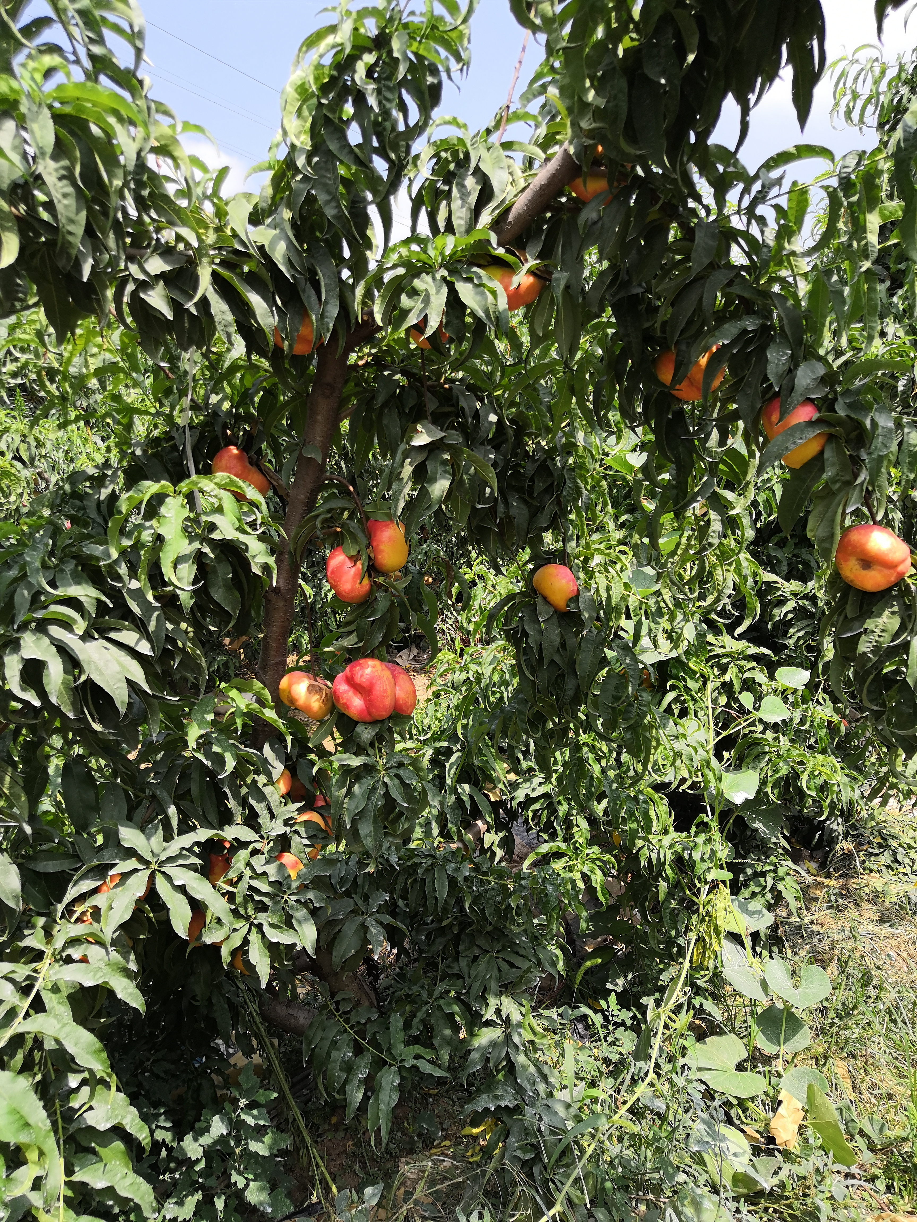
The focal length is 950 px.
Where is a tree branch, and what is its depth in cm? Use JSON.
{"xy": [303, 500], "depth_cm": 119.4}
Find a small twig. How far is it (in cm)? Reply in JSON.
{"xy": [186, 428], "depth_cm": 97.5}
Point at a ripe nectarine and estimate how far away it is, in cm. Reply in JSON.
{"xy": [692, 378], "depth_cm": 100.6}
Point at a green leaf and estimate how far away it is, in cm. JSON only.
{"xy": [70, 1039], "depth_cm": 86.3}
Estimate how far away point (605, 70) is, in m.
0.77
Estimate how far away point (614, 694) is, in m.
1.31
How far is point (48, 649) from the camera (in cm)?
89.5
